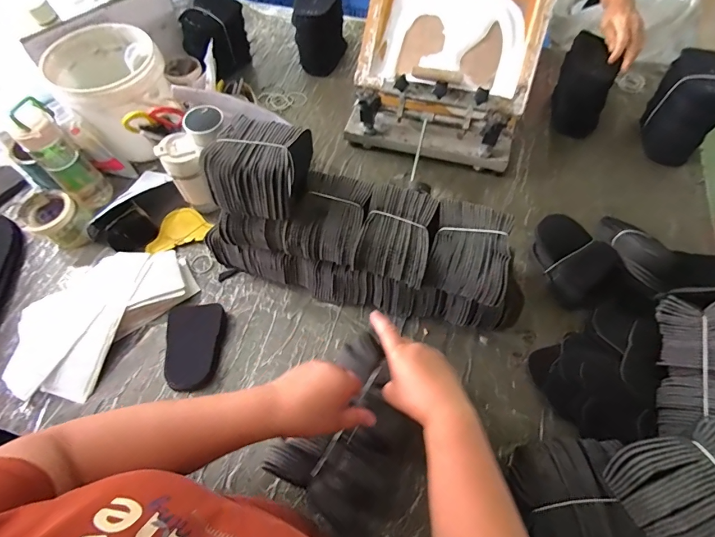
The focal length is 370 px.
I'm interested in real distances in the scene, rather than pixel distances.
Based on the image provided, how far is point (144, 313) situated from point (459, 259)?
54.8 centimetres

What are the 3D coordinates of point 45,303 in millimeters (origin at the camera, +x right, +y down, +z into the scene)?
(-550, 61, 654)

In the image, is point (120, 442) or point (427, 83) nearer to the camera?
point (120, 442)

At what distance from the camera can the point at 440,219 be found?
22.41 inches

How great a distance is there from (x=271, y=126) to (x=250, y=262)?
0.246 meters

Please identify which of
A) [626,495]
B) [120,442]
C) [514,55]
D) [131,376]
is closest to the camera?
[120,442]

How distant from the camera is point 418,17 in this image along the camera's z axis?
77.9 centimetres

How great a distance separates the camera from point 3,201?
2.591ft

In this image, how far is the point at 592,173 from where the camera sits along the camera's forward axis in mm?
813

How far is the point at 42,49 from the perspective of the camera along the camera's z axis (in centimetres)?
72.7

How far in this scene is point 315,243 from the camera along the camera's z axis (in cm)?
56.7

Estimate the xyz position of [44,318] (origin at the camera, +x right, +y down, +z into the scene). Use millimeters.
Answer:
(-550, 88, 653)

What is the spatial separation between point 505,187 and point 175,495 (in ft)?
2.572

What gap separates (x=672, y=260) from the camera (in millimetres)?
608

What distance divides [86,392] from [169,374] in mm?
132

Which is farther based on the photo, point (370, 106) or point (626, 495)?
point (370, 106)

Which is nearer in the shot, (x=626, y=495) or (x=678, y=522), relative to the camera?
(x=678, y=522)

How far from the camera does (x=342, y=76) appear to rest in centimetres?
98.2

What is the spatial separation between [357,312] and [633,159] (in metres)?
0.710

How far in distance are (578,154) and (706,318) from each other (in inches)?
17.80

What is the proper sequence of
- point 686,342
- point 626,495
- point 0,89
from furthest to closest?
point 0,89 > point 686,342 > point 626,495

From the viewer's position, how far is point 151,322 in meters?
0.667

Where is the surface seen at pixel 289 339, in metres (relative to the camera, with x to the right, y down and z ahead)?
(-0.120, 0.126, 0.658)
